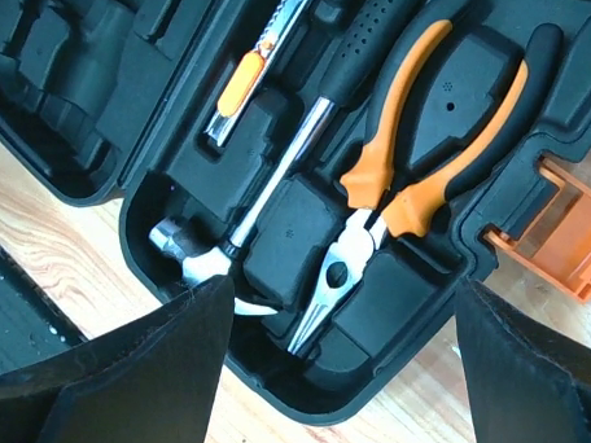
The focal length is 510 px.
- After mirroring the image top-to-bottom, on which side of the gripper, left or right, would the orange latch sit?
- right
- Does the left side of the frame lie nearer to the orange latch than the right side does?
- no
